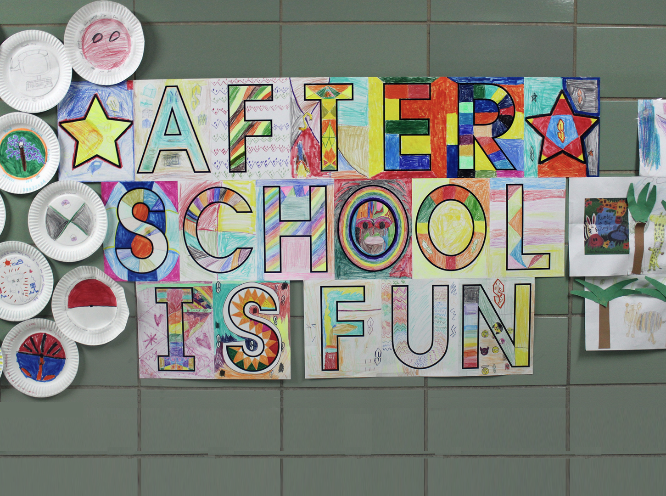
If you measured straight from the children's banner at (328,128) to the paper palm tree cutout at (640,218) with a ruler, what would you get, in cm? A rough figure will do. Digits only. 92
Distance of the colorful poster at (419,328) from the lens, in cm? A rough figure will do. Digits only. 126
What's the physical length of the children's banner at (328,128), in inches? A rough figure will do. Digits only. 59
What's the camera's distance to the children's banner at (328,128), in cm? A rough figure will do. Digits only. 124
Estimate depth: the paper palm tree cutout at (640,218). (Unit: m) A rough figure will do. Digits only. 1.27
